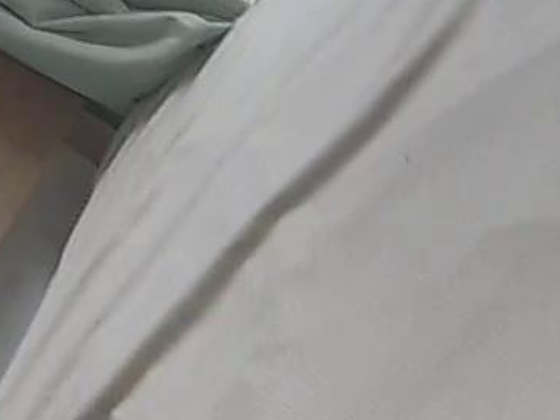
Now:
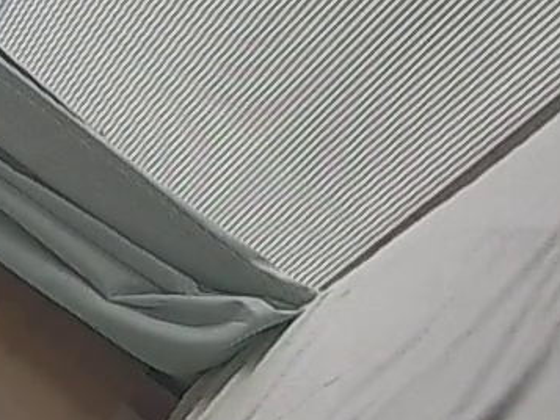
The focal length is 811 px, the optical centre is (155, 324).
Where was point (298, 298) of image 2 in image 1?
[232, 10]
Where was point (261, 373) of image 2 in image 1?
[197, 87]
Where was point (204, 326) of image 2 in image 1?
[136, 45]
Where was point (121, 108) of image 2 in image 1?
out of view
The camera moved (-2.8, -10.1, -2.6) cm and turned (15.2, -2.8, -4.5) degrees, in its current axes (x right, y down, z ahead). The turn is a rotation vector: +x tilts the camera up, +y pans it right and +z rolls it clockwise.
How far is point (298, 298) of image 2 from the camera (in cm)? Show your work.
Same point in image 1: (232, 10)
Lens distortion: too large to triangulate
Depth ≈ 136.7 cm
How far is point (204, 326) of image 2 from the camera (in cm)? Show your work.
Same point in image 1: (136, 45)
Lens distortion: too large to triangulate
Depth ≈ 136.8 cm
